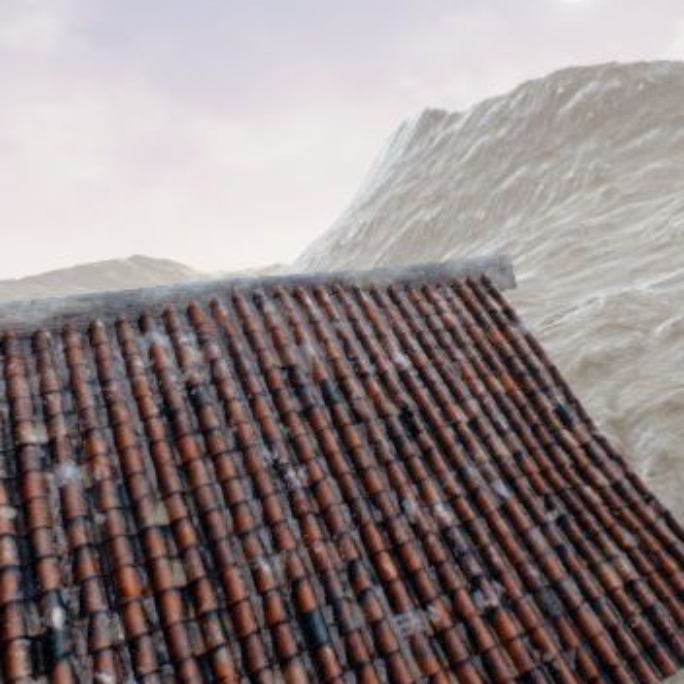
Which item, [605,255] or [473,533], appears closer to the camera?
[473,533]

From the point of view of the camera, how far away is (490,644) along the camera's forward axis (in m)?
4.04

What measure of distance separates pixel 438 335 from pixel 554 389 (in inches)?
48.0

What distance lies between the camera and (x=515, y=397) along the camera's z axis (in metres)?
5.71

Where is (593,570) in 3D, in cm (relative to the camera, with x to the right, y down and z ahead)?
(187, 170, 471)

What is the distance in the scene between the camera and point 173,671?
3.43 meters

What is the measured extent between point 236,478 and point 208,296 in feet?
5.62

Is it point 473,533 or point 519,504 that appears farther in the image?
point 519,504

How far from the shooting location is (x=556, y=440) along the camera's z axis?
5.53m

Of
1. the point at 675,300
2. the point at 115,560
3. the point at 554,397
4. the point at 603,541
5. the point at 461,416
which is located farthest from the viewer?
the point at 675,300

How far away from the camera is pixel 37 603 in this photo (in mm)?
3452

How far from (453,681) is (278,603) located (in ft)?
3.86

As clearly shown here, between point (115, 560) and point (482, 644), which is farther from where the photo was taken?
point (482, 644)

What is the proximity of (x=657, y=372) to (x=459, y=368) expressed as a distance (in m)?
32.9

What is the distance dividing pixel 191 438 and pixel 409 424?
1.78m

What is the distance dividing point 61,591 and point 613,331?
41869mm

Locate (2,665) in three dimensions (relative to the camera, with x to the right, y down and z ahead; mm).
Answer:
(-1764, 1683, 3212)

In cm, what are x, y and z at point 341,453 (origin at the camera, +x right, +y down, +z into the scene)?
(-1, 85, 471)

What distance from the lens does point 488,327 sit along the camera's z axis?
246 inches

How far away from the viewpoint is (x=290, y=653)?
364 centimetres

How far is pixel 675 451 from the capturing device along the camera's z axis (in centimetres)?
2803

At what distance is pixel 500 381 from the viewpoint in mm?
5827

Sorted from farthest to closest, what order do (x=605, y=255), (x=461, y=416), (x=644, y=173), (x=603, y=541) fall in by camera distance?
(x=644, y=173), (x=605, y=255), (x=461, y=416), (x=603, y=541)
